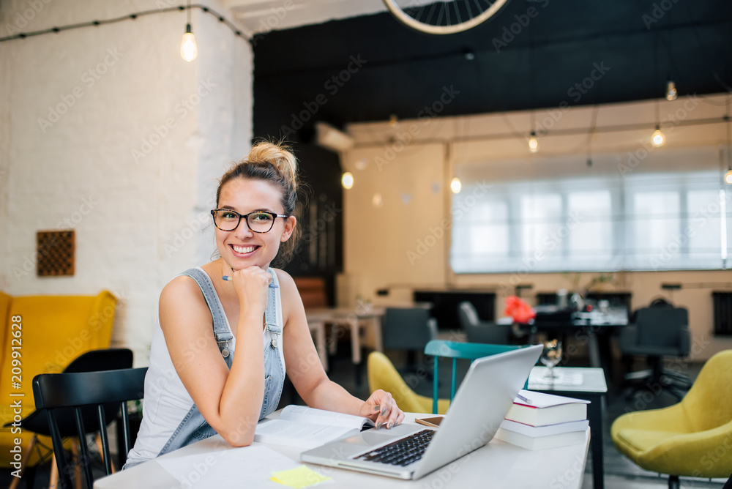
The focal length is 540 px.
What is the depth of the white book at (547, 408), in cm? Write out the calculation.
Edge pixels: (511, 405), (586, 418)
Physical size ≈ 19.1 cm
Apparent size = √((586 − 511)² + (418 − 405)²) = 76 px
Distance = focal length × physical size ÷ apparent size = 540 × 19.1 ÷ 76 = 135.7 cm
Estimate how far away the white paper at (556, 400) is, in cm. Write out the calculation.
Edge pixels: (519, 391), (589, 403)
Physical size ≈ 18.6 cm
Apparent size = √((589 − 519)² + (403 − 391)²) = 71 px
Distance = focal length × physical size ÷ apparent size = 540 × 18.6 ÷ 71 = 141.5 cm
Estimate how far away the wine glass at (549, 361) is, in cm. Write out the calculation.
Edge pixels: (556, 339), (546, 376)
Physical size ≈ 19.2 cm
Apparent size = √((556 − 546)² + (376 − 339)²) = 38 px
Distance = focal length × physical size ÷ apparent size = 540 × 19.2 ÷ 38 = 272.8 cm
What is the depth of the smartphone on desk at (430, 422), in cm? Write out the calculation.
Edge pixels: (414, 421), (443, 419)
Physical size ≈ 8.0 cm
Apparent size = √((443 − 414)² + (421 − 419)²) = 29 px
Distance = focal length × physical size ÷ apparent size = 540 × 8.0 ÷ 29 = 149.0 cm
